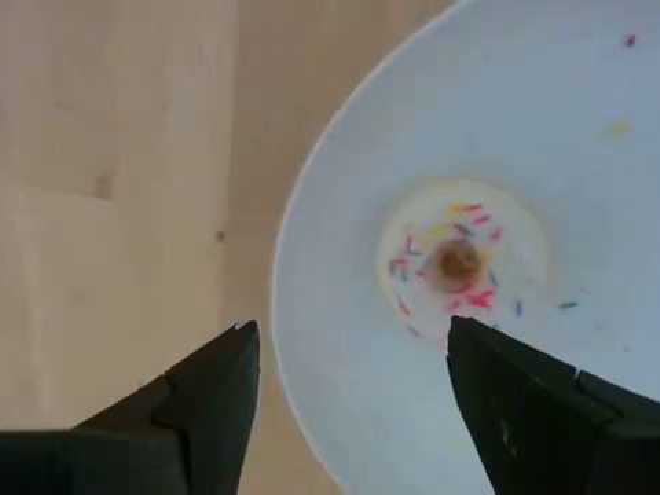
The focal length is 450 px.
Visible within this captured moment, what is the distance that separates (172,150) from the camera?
15.1 centimetres

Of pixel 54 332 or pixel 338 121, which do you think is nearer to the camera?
pixel 338 121

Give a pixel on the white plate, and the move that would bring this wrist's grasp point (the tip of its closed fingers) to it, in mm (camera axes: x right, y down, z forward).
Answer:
(635, 151), offset (75, -45, 10)

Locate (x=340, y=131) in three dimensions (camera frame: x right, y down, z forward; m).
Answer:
(0.003, -0.032, 0.123)

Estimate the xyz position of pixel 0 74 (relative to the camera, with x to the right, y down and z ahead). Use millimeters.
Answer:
(-121, -63, 157)

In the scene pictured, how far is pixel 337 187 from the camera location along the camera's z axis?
0.430ft

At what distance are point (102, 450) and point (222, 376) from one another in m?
0.034

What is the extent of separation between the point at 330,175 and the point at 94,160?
92 millimetres

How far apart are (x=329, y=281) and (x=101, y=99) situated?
101mm

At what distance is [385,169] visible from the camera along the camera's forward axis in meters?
0.131

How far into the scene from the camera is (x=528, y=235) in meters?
0.120

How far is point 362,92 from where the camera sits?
11.9cm

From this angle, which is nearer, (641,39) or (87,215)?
(641,39)

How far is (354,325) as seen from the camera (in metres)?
0.149

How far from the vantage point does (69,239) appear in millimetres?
171

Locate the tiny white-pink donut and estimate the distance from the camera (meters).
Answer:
(461, 259), 0.123 meters

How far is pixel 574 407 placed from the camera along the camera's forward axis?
0.063 m

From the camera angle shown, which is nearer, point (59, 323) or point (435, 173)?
point (435, 173)

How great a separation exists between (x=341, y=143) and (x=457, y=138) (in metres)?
0.033
